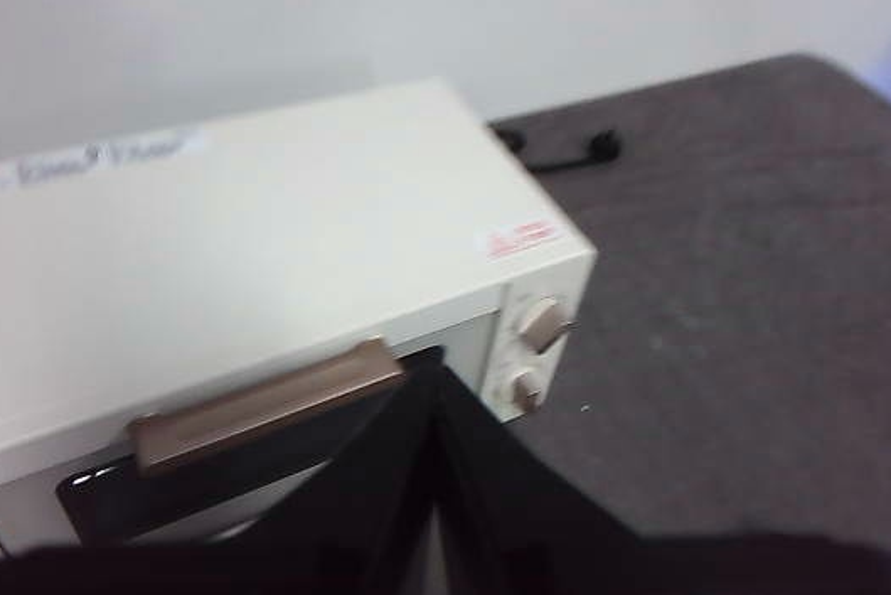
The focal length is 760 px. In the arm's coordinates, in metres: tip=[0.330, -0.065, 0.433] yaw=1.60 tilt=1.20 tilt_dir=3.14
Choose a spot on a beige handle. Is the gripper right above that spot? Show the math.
Beige handle: pixel (270, 405)
Spot straight below the gripper: below the image
Gap right in the image ≈ -0.066 m
Gap up in the image ≈ 0.160 m
Image right, in the arm's axes = (cos(yaw), sin(yaw)) = (cos(1.60), sin(1.60)) = (-0.029, 1.000)
Image up, in the arm's axes = (-sin(yaw), cos(yaw)) = (-1.000, -0.029)
Move = gap right · image right + gap up · image up = -0.066 · (-0.029, 1.000) + 0.160 · (-1.000, -0.029) = (-0.158, -0.071) m
New position = tip + move = (0.330, -0.065) + (-0.158, -0.071) = (0.172, -0.136) m
Distance to move = √((-0.158)² + (-0.071)²) = 0.173 m
Lined up (within 0.02 m)? 0.173 ≥ 0.02, so no
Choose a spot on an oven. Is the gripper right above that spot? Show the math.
Oven: pixel (251, 273)
Spot straight below the gripper: below the image
Gap right in the image ≈ -0.087 m
Gap up in the image ≈ 0.233 m
Image right, in the arm's axes = (cos(yaw), sin(yaw)) = (cos(1.60), sin(1.60)) = (-0.029, 1.000)
Image up, in the arm's axes = (-sin(yaw), cos(yaw)) = (-1.000, -0.029)
Move = gap right · image right + gap up · image up = -0.087 · (-0.029, 1.000) + 0.233 · (-1.000, -0.029) = (-0.230, -0.094) m
New position = tip + move = (0.330, -0.065) + (-0.230, -0.094) = (0.100, -0.159) m
Distance to move = √((-0.230)² + (-0.094)²) = 0.248 m
Lined up (within 0.02 m)? 0.248 ≥ 0.02, so no
